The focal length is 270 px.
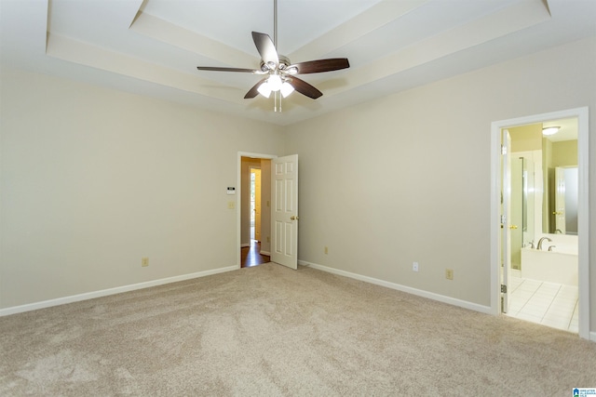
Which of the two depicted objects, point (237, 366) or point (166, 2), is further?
point (166, 2)

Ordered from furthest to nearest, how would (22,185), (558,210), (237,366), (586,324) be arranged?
(558,210) → (22,185) → (586,324) → (237,366)

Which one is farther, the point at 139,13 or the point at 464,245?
the point at 464,245

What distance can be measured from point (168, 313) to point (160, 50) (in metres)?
2.88

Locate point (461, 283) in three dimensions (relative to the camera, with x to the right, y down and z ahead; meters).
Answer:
(1.91, 0.99, 3.18)

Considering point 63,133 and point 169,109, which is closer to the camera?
point 63,133

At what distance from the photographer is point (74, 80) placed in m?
3.29

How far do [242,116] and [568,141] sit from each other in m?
6.08

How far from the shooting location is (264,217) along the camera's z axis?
6.67 meters

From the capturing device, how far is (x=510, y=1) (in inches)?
90.6

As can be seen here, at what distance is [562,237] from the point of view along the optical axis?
4.78 metres

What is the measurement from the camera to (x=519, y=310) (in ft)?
10.2

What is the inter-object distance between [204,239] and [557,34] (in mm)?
4798

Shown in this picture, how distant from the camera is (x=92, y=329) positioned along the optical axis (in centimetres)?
262

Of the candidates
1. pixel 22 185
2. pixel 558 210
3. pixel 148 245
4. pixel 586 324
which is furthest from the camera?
pixel 558 210

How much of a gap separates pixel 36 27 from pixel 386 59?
3.38 m

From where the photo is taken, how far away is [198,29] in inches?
114

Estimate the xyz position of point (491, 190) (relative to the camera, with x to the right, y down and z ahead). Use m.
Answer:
(2.10, -0.09, 2.96)

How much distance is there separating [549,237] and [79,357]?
6775mm

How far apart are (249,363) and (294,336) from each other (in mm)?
547

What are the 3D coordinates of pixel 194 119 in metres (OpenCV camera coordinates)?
(-1.64, -1.25, 4.30)

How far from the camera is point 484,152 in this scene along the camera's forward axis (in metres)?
3.00

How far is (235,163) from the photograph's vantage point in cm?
479
